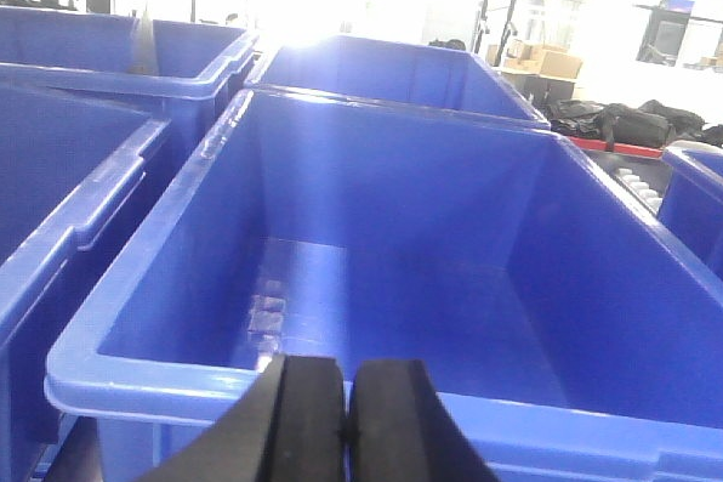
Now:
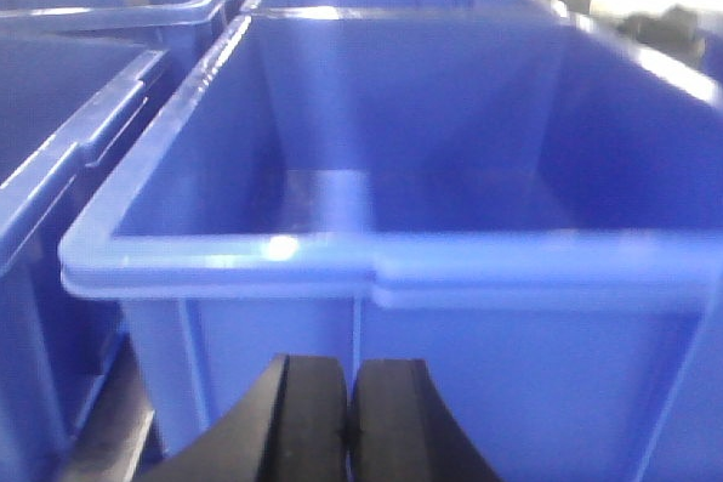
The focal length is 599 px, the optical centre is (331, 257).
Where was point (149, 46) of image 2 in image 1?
[153, 115]
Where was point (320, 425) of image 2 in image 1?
on the gripper
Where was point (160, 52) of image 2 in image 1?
[163, 124]
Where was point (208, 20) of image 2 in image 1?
[212, 96]
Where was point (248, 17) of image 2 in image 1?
[250, 93]
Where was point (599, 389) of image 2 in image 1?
out of view
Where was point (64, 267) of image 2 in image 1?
[49, 377]
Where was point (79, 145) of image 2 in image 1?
[75, 229]
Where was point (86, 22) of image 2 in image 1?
[93, 83]
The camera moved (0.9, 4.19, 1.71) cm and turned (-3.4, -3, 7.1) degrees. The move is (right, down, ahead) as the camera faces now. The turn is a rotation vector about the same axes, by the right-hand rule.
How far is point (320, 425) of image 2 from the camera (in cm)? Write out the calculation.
In image 1: it moves with the camera, so can't triangulate
Depth: about 9.8 cm
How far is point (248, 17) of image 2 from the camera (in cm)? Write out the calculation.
In image 1: (250, 93)
Lens distortion: small
Corrected for the turn = (250, 93) rotated by (3.4, 3, -7.1) degrees = (258, 65)
Parallax in y = 65 - 17 = 48 px
Pixels from centre = 65 - 257 = -192 px
Depth = (focal length * move down - pixels from centre * move ahead) / parallax = (599 * 4.19 - (-192) * 1.71) / 48 = (2509.81 - (-328.32)) / 48 = 2838.13 / 48 = 59.1 cm
